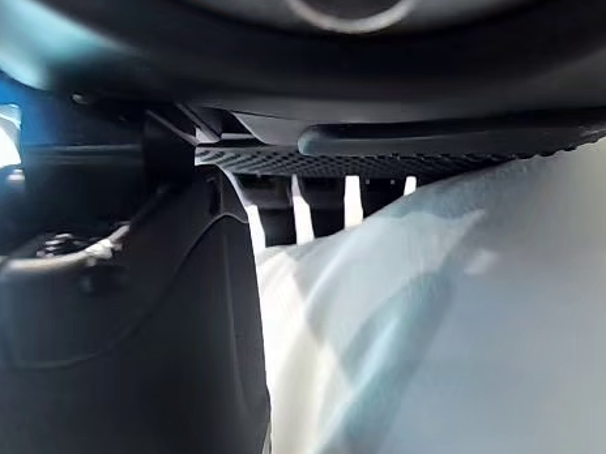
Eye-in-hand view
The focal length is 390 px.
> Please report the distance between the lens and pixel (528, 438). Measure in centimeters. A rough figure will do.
8 centimeters.
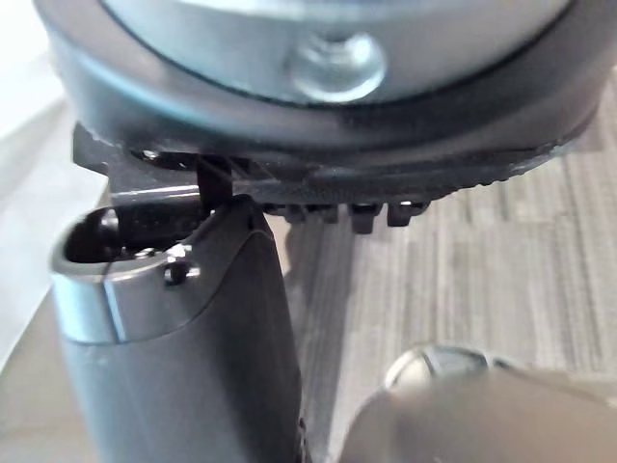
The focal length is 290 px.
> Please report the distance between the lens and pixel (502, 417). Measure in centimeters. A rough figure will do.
9 centimeters.
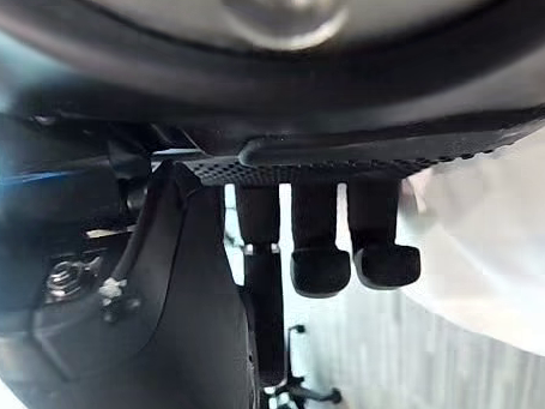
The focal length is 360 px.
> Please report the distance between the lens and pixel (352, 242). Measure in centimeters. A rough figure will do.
14 centimeters.
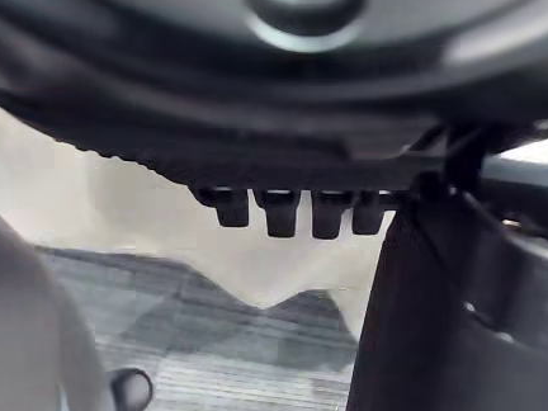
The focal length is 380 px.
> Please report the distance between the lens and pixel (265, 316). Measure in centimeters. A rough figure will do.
64 centimeters.
